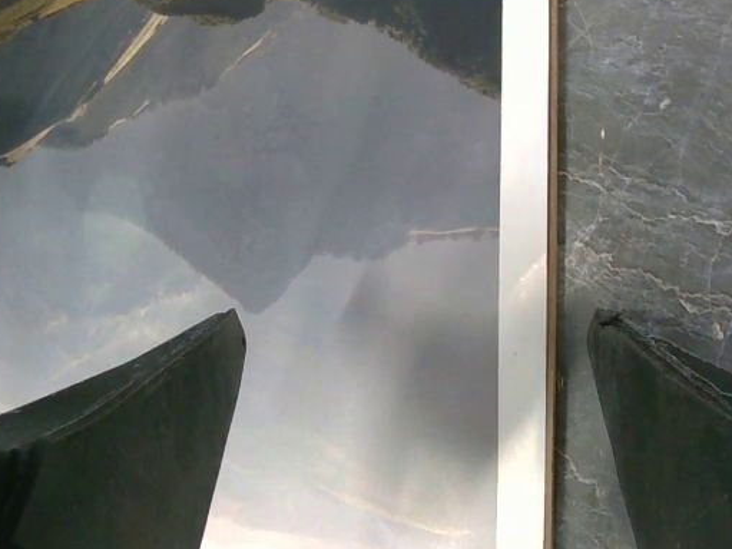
The range from the camera to the spot at pixel (93,217) is 24.8cm.
Comparing how far the spot at pixel (267,371) and the spot at pixel (618,508) are from the camera, the farther is the spot at pixel (267,371).
In this image, the depth of the spot at pixel (161,303) is roughly 22.9cm.
